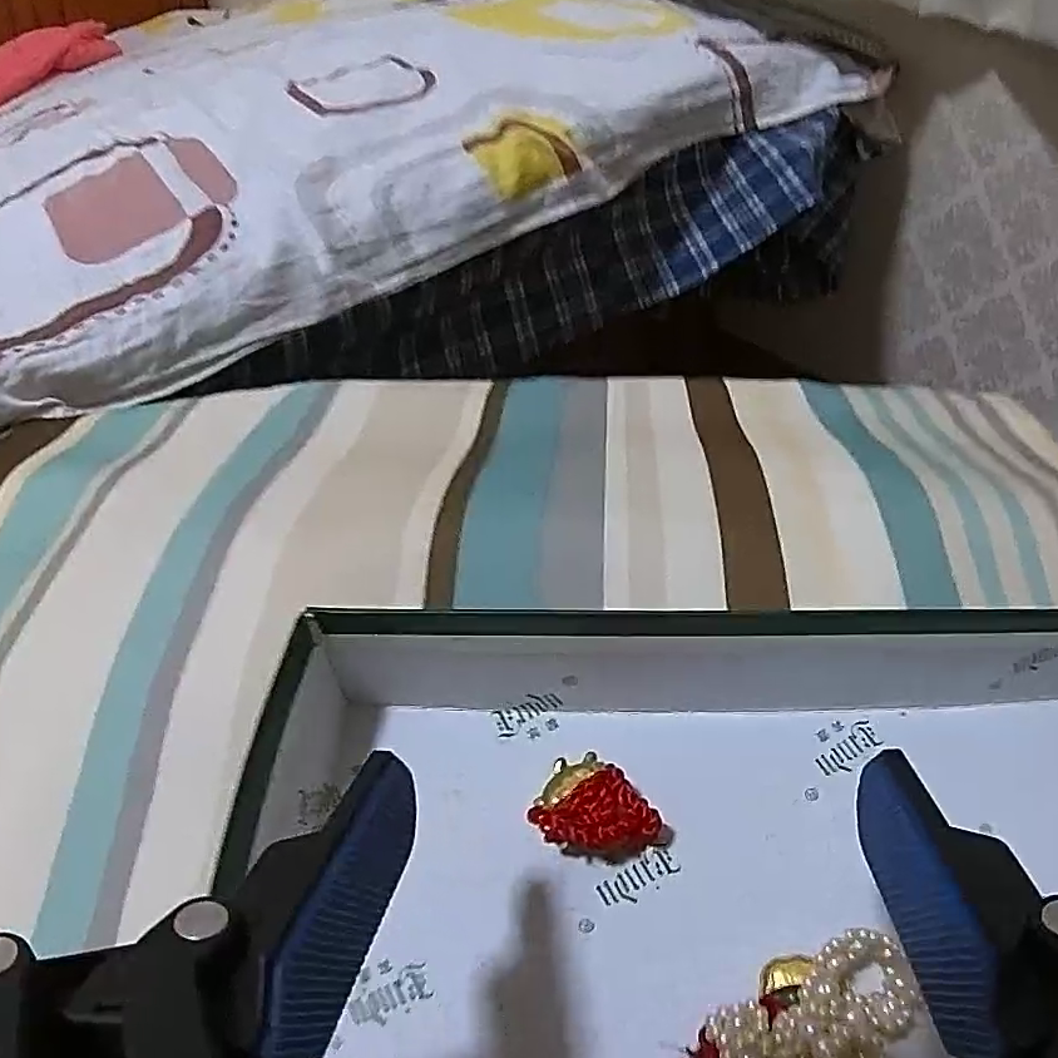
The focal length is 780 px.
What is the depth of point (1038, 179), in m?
0.647
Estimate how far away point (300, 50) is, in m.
0.591
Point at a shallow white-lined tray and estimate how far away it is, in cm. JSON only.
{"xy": [529, 1002], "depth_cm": 13.6}
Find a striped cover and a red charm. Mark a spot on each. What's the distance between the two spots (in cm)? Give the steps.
Striped cover: at (0, 713), depth ≈ 17.0 cm
Red charm: at (592, 810), depth ≈ 15.6 cm
Difference across the image ≈ 18.2 cm
Depth difference = 17.0 - 15.6 = 1.4 cm
Total distance = √(difference across the image² + depth difference²) = √(18.2² + 1.4²) = 18.3 cm
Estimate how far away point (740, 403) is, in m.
0.301
